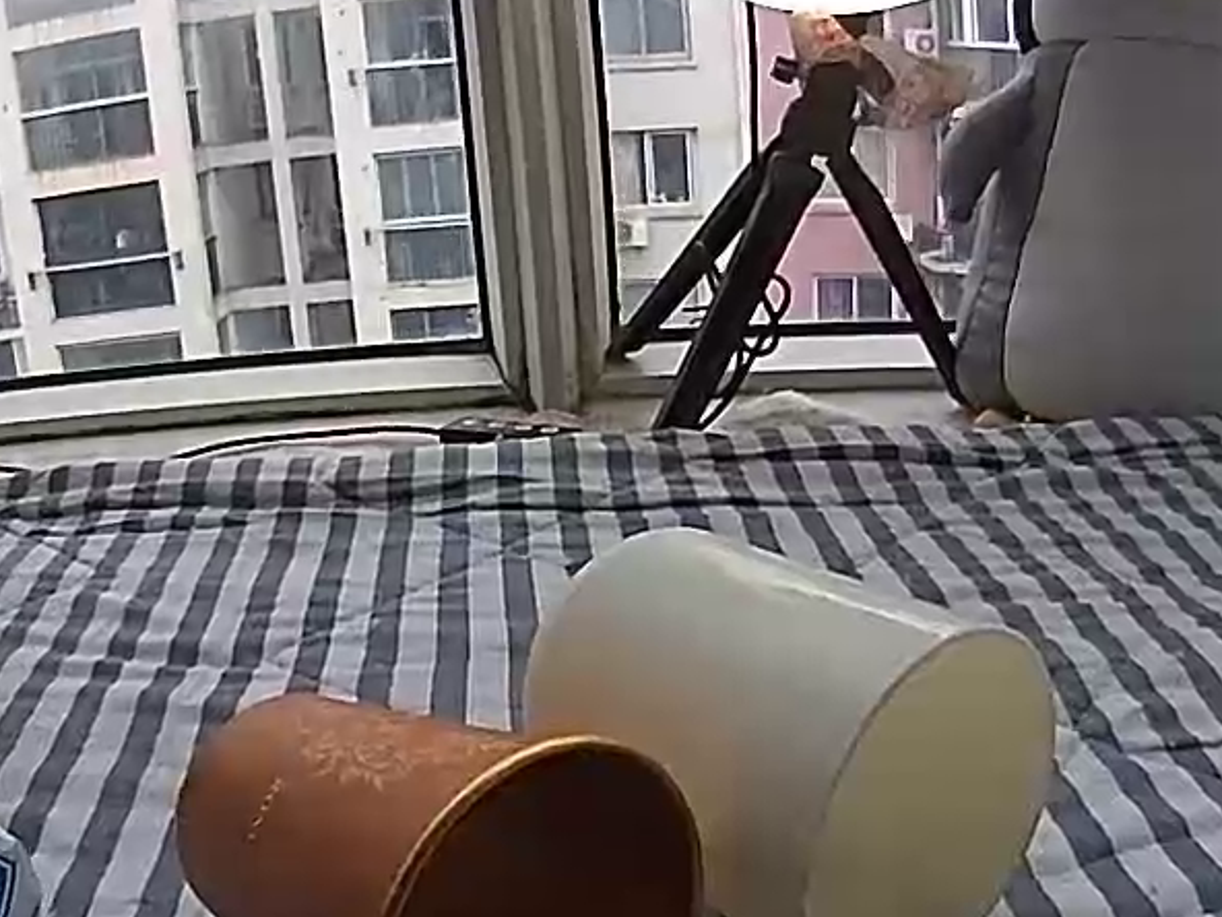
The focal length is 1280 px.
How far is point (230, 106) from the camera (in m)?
0.65
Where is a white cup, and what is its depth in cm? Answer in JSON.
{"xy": [845, 740], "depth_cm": 19.8}
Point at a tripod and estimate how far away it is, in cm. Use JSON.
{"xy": [754, 217], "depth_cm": 51.2}
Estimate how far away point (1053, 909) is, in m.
0.24
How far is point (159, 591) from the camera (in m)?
0.44
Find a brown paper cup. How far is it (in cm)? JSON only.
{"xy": [479, 907], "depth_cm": 23.8}
